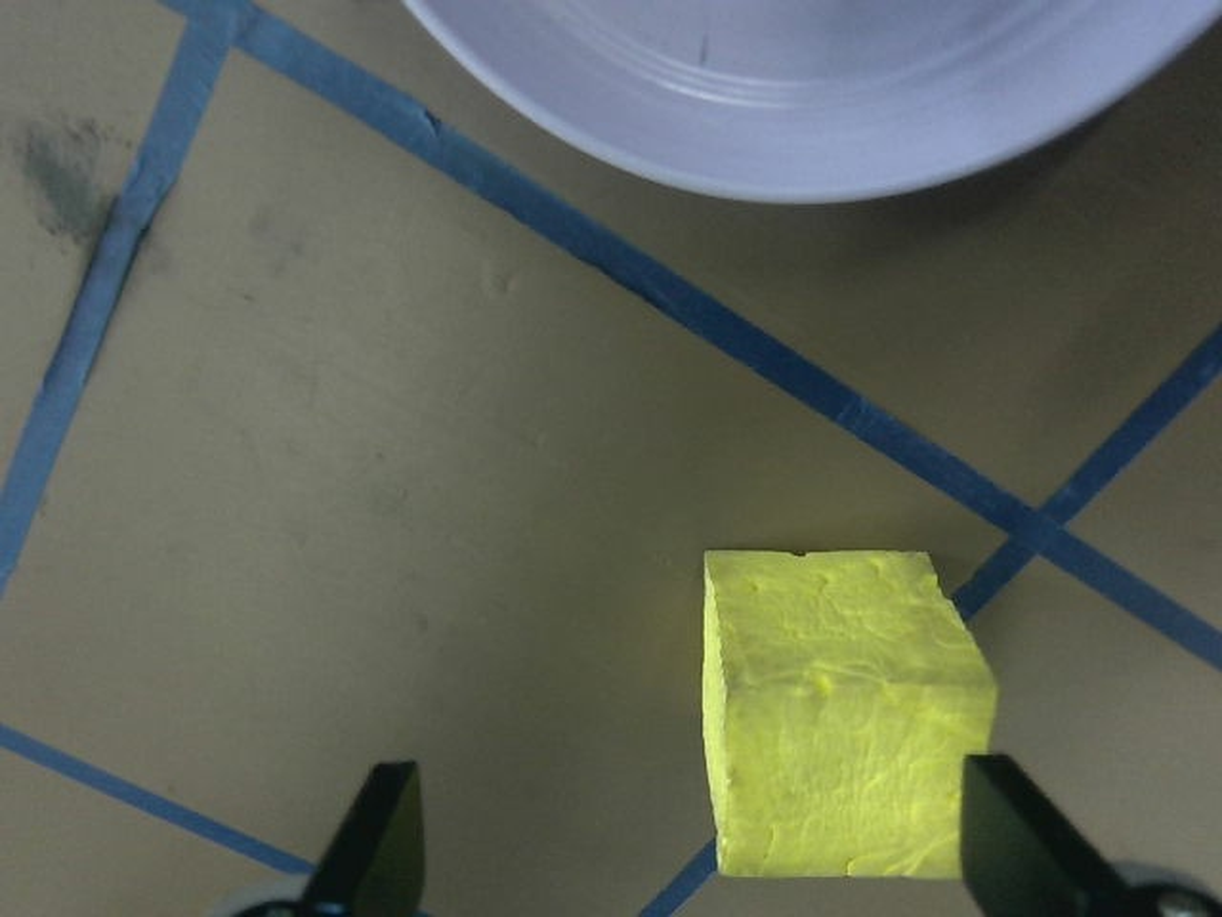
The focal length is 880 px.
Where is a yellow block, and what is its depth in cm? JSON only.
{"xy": [850, 688], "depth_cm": 18.6}
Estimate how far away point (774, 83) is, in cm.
18.2
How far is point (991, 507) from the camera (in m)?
0.231
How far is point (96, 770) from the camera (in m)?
0.278
